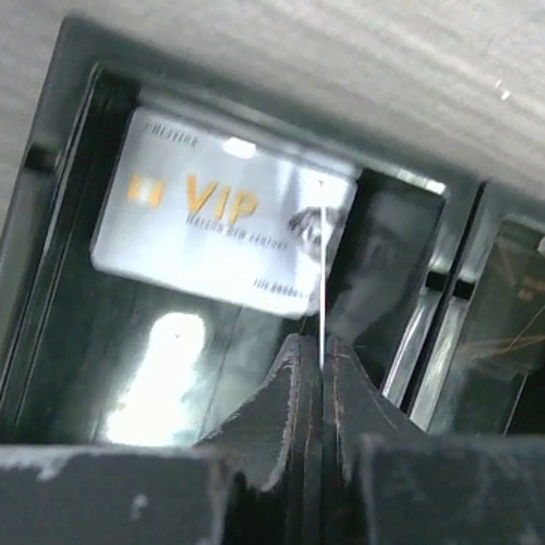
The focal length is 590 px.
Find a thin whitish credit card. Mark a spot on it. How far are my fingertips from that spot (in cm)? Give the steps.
Where the fingertips would meet: pixel (319, 348), depth ≈ 14.9 cm
Thin whitish credit card: pixel (213, 216), depth ≈ 21.7 cm
Forward = object depth - fingertip depth = 21.7 - 14.9 = 6.8 cm
Right of the fingertips ≈ -4.0 cm
Down from the fingertips ≈ -4.0 cm
Total distance = sqrt(forward^2 + right^2 + down^2) = sqrt(6.8^2 + (-4.0)^2 + (-4.0)^2) = 8.8 cm
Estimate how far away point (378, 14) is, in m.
0.237
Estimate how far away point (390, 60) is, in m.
0.242
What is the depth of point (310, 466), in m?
0.071
